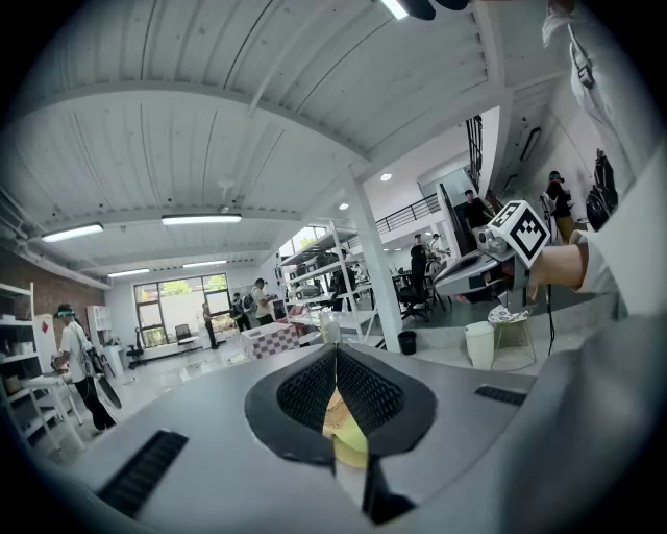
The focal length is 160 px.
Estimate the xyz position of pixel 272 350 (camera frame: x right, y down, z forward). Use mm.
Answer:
(-786, 1089, 1786)

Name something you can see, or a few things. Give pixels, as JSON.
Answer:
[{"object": "yellow table", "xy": [349, 431]}]

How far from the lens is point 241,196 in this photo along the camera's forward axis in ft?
7.354

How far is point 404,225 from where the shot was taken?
737.0 cm

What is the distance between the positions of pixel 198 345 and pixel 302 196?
541.8 cm

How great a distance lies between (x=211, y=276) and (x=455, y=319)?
653.8cm

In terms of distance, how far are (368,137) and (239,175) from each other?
71.92 inches

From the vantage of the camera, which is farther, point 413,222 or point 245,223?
point 413,222

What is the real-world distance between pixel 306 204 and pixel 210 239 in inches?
98.18

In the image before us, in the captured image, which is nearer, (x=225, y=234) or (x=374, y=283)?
(x=374, y=283)

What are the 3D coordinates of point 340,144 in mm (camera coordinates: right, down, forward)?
(69, -1418, 1575)

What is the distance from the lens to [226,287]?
4.875 meters

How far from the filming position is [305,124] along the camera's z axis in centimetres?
124.6

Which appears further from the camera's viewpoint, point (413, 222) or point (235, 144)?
point (413, 222)

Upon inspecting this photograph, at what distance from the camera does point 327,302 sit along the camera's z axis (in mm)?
4034

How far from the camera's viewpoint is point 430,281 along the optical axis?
7.564 feet

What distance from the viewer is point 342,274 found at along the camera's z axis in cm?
197.2

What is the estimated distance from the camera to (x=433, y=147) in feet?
16.692
